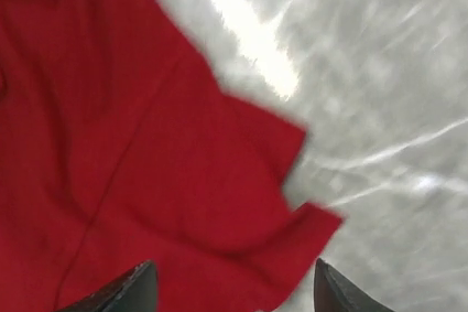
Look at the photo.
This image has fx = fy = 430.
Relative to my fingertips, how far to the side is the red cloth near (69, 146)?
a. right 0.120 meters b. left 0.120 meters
b.
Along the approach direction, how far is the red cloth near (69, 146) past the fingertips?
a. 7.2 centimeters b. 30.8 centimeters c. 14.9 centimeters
c.
